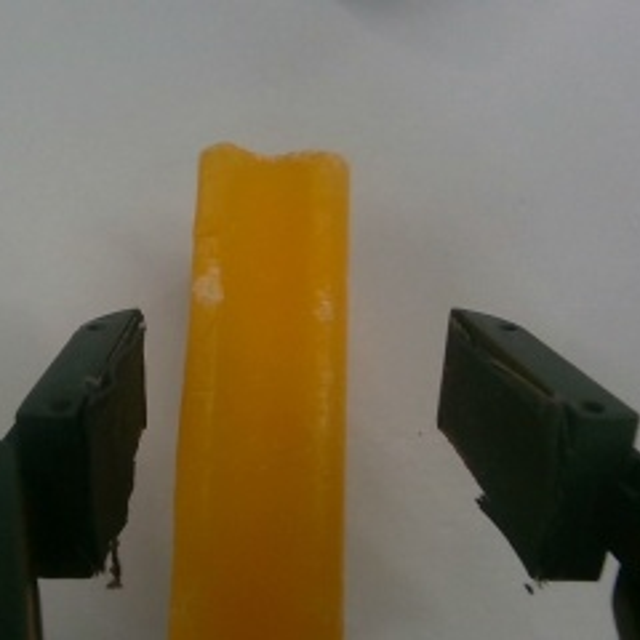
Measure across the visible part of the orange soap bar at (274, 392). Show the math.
True span ≈ 2.7 cm
Edge pixels: (185, 391), (345, 393)
Apparent span = √((345 − 185)² + (393 − 391)²) = 160 px
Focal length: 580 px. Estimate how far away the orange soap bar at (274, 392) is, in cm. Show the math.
Depth = focal length × true span / apparent span = 580 × 2.7 / 160 = 9.8 cm
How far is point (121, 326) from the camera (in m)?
0.096
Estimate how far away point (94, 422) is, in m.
0.074
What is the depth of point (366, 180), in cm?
17.5
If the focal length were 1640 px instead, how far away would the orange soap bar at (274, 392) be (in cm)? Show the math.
Depth = focal length × true span / apparent span = 1640 × 2.7 / 160 = 27.7 cm
